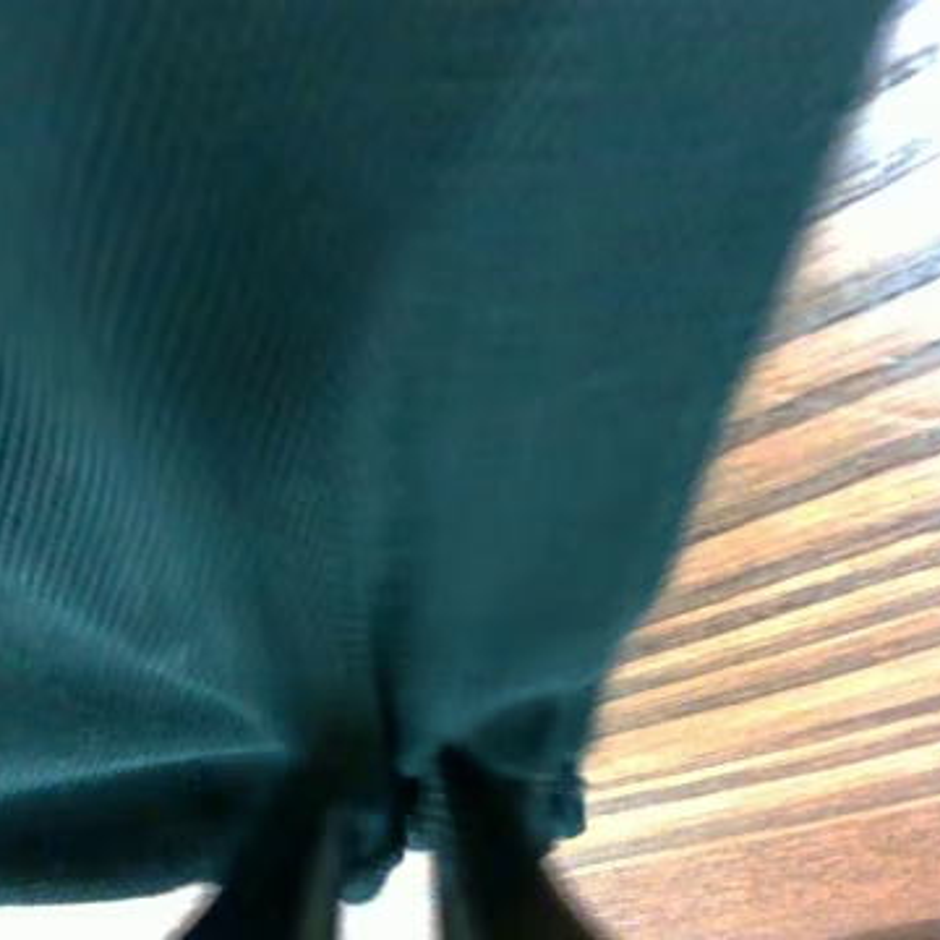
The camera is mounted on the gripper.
The separation between the fingertips and the dark cloth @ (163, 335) measures six centimetres.
